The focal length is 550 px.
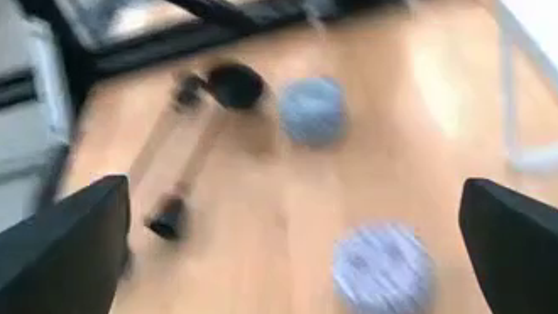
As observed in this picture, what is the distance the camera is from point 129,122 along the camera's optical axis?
0.606m

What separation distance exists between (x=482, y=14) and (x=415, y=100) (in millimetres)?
140

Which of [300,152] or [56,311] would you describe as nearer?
[56,311]

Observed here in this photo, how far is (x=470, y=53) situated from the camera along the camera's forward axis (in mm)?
524

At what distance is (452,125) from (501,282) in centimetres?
38.9

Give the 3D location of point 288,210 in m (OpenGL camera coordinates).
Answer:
(0.007, -0.042, -0.453)

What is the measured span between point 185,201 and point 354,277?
0.194 metres

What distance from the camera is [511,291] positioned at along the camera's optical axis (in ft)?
0.308

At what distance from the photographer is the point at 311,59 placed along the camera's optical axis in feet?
1.934

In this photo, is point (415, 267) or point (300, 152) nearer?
point (415, 267)

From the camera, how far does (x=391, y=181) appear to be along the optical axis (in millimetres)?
444

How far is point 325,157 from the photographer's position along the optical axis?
19.02 inches

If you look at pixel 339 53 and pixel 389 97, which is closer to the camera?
pixel 389 97

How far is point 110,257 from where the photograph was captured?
0.315 ft

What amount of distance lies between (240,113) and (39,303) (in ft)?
1.610

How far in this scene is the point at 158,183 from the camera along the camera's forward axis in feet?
1.710

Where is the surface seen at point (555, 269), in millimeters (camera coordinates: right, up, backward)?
(40, -16, -83)

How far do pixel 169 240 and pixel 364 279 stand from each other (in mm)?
186

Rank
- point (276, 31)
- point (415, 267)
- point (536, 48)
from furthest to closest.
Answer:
1. point (276, 31)
2. point (415, 267)
3. point (536, 48)

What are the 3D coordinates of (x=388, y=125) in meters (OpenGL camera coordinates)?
(0.095, 0.028, -0.489)

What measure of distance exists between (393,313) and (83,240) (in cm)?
28.7

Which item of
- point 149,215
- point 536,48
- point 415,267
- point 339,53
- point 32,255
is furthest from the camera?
point 339,53

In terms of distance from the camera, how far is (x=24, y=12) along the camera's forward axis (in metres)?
0.606
